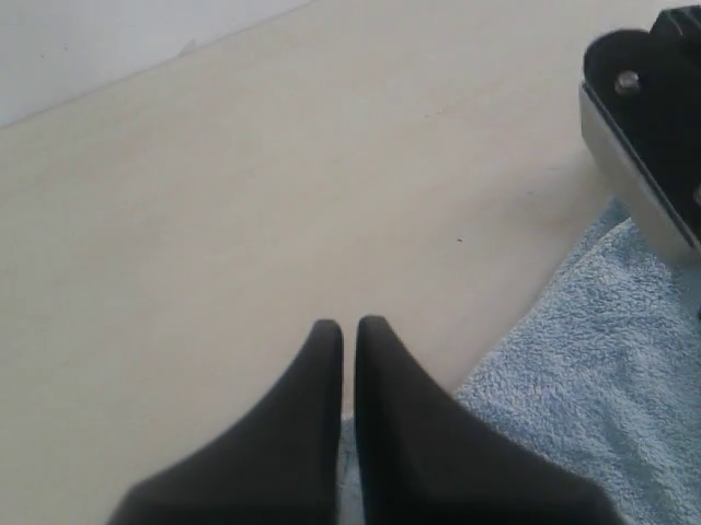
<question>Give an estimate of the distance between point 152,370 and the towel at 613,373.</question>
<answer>26.4 cm</answer>
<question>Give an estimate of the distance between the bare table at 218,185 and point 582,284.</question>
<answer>26.9 cm</answer>
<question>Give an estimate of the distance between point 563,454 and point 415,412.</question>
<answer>24.4 cm</answer>
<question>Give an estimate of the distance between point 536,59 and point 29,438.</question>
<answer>50.0 cm</answer>
